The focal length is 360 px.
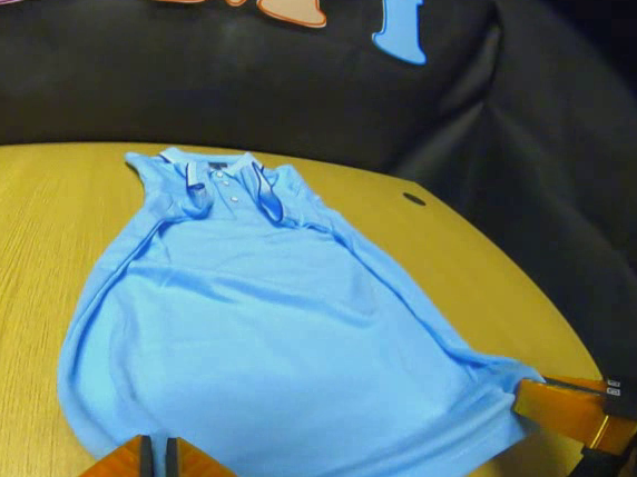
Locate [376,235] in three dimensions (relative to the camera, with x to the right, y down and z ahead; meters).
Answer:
(0.082, -0.007, 0.490)

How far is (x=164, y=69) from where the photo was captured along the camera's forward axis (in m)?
0.501

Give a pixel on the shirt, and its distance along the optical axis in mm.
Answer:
[255, 339], 237 mm

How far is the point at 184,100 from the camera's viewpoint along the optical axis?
55.8cm

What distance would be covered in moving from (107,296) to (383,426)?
0.733 ft

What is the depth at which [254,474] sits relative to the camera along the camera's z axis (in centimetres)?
14.8

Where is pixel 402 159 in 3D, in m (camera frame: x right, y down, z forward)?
(0.215, -0.212, 0.827)

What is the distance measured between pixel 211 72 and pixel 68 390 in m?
0.586

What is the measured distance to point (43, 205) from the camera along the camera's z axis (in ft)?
1.003

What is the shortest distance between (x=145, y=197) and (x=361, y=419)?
339 mm

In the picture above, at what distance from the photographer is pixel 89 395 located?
145mm

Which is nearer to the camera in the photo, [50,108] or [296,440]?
[296,440]

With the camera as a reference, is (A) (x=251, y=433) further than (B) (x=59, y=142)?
No

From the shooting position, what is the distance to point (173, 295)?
0.806 ft

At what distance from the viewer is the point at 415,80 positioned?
2.283 feet

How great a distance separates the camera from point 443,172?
0.825 metres

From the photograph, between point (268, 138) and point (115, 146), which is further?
point (268, 138)

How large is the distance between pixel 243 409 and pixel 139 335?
8.8 centimetres
